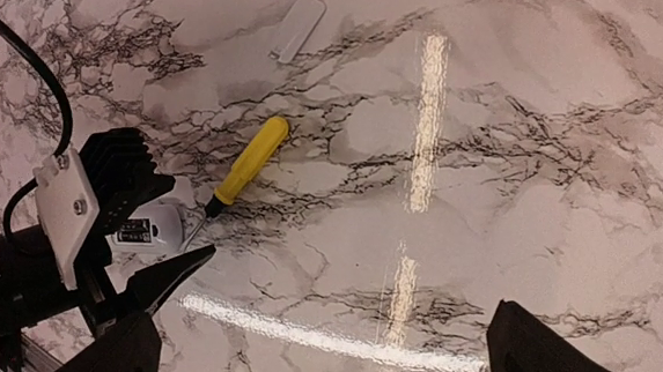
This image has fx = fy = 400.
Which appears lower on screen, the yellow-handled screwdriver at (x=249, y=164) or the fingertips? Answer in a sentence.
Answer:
The fingertips are lower in the 2D image.
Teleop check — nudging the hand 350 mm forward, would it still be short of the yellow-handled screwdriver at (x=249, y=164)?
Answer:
Nope
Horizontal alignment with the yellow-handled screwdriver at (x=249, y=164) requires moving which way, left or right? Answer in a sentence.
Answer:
To grasp the yellow-handled screwdriver at (x=249, y=164), the jaws have to slide left.
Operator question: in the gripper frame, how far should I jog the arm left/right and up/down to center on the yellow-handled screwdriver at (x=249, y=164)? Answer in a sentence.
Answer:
To center the yellow-handled screwdriver at (x=249, y=164) on the tool axis, the gripper moves 53 mm to the left and 68 mm down.
